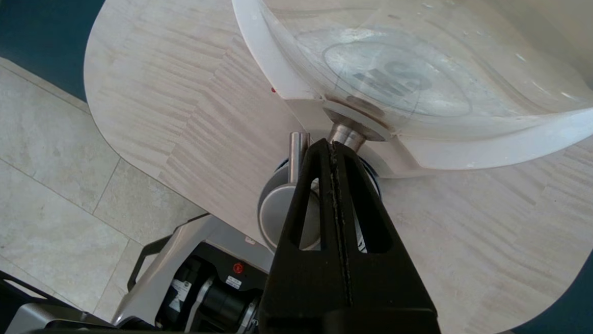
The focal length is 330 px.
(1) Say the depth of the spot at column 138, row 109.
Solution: 40.1 centimetres.
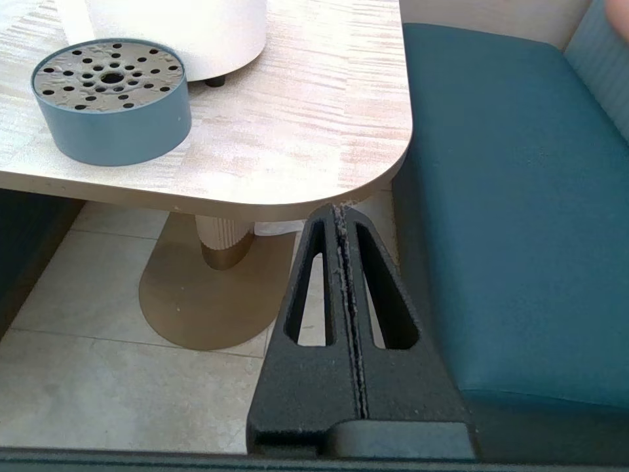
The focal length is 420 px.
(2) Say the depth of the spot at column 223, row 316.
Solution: 107.7 centimetres.
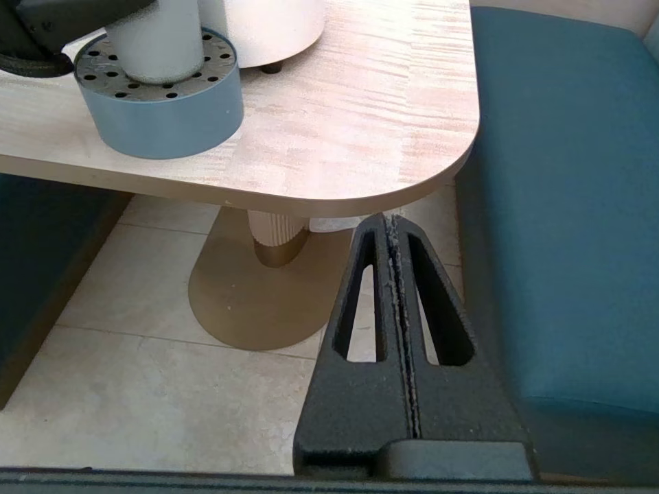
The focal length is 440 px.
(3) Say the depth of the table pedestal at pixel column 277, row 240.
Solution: 112.7 centimetres.
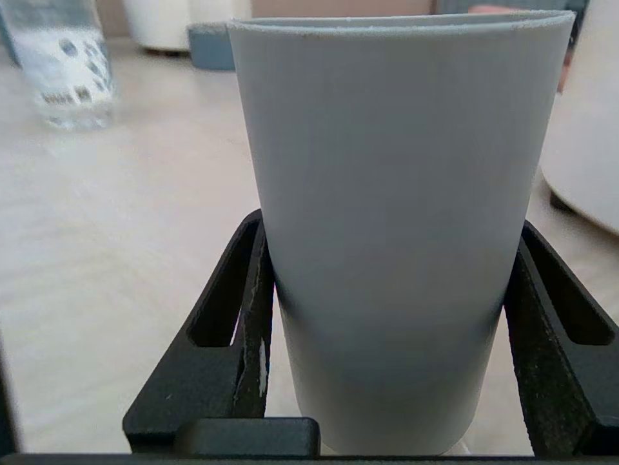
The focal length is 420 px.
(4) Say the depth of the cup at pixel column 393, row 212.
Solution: 7.1 centimetres.
